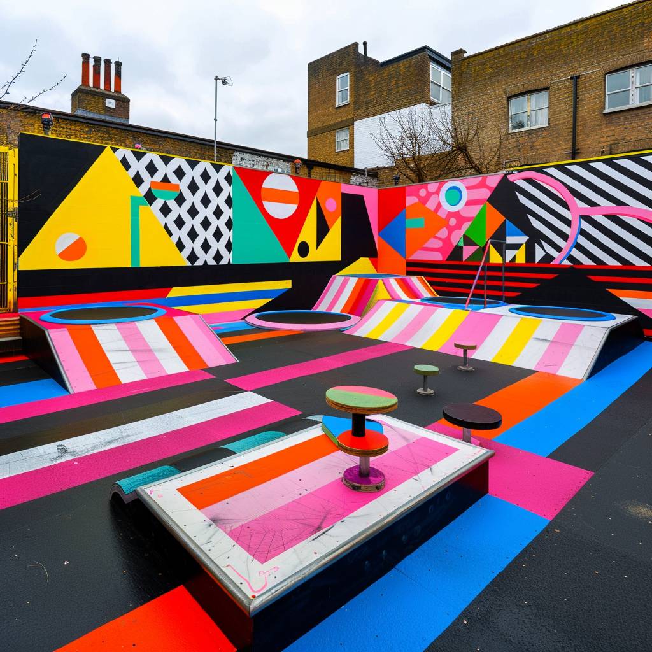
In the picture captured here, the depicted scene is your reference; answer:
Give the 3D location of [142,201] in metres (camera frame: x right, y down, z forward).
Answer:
(-3.30, -2.23, 8.43)

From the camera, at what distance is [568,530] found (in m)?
2.50

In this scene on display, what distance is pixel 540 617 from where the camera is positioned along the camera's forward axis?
1.89m

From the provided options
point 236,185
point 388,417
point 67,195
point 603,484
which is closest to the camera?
point 603,484

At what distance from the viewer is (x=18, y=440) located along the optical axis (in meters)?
3.63

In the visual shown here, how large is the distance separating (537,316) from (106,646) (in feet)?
22.2

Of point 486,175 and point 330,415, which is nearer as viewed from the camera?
point 330,415

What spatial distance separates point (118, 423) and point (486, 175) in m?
8.93

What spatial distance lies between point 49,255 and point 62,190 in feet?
3.55

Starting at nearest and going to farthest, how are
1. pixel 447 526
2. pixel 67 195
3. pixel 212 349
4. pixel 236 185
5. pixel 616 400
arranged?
pixel 447 526 → pixel 616 400 → pixel 212 349 → pixel 67 195 → pixel 236 185

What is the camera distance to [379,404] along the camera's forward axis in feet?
7.84

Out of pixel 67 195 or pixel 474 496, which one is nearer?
pixel 474 496

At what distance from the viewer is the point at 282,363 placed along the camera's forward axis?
6.16m

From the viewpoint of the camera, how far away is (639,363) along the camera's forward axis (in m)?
6.31

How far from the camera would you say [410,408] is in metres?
4.43

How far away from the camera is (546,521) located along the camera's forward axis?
2.58 meters

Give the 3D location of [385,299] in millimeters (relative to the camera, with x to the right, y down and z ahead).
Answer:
(1140, -506, 9000)

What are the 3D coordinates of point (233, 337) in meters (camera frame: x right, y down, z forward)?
(-1.56, 0.19, 7.93)

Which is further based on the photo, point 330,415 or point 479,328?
point 479,328

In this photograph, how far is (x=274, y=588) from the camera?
1704 millimetres

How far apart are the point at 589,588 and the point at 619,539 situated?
508 millimetres

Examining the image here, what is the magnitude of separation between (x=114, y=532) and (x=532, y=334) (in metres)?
5.84

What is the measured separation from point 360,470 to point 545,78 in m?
16.3
